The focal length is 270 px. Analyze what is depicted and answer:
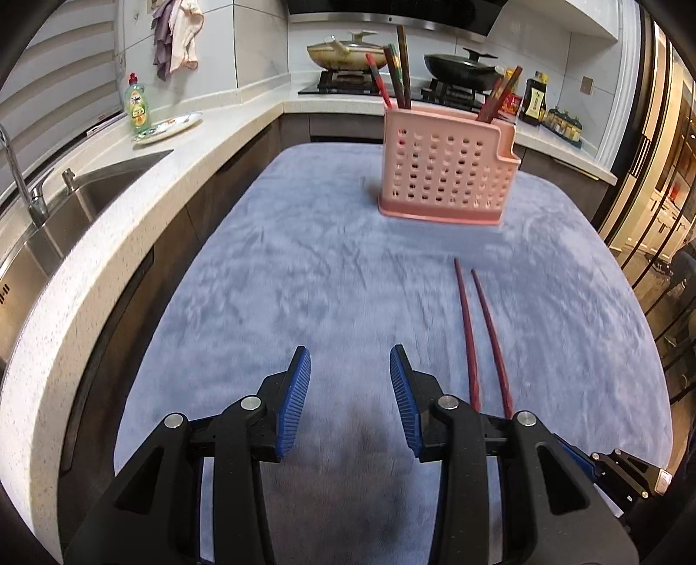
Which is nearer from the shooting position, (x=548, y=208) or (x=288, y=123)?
(x=548, y=208)

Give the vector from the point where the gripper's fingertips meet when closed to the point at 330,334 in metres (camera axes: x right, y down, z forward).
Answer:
(-0.015, 0.010, 0.099)

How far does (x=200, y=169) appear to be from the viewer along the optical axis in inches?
13.34

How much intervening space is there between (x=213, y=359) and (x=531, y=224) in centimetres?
46.7

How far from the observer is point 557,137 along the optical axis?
0.798 meters

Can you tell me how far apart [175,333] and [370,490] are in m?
0.223

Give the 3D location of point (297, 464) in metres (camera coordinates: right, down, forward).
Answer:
(-0.036, 0.129, 0.155)

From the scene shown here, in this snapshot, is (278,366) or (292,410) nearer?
(292,410)

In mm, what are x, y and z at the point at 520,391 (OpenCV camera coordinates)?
(153, 97, 187)

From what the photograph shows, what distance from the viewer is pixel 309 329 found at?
23.2 cm

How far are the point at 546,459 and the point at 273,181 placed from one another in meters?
0.465

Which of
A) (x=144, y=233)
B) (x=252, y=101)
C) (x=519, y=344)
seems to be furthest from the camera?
(x=252, y=101)

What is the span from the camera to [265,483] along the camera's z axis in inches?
5.62

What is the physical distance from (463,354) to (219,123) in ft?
2.125

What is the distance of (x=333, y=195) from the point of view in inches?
14.94

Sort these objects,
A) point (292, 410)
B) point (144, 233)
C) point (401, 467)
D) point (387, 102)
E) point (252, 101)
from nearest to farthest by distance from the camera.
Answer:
point (292, 410), point (401, 467), point (144, 233), point (387, 102), point (252, 101)

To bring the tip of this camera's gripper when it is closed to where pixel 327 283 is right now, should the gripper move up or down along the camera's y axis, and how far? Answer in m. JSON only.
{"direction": "up", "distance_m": 0.033}

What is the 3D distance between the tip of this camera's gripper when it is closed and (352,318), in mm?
110

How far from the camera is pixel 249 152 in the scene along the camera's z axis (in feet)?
1.687

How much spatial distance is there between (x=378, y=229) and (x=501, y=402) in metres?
0.239

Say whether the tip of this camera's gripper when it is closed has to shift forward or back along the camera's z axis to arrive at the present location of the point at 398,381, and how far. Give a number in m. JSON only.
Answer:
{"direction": "back", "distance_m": 0.029}

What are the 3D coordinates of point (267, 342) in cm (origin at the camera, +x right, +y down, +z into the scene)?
(-7.1, 5.3, 22.2)

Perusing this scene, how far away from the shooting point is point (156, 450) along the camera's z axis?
0.169ft

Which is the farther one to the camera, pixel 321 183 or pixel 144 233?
pixel 321 183

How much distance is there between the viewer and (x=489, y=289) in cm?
26.5

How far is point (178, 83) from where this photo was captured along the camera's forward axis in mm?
548

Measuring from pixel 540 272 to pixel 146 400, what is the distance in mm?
460
